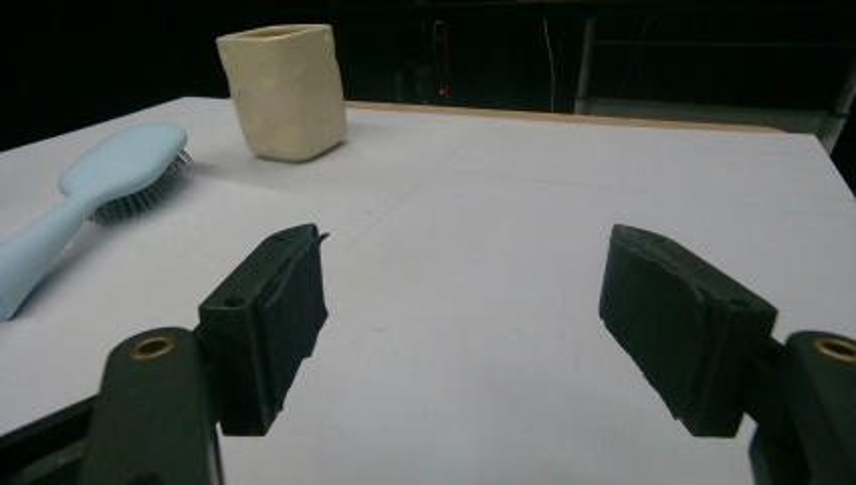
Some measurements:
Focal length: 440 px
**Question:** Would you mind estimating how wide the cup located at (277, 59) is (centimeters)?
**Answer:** 9.4 cm

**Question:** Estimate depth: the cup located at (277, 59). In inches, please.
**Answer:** 13.9 in

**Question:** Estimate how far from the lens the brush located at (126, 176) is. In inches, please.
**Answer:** 12.3 in

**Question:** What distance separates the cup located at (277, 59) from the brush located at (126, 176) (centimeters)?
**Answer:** 14.4 cm

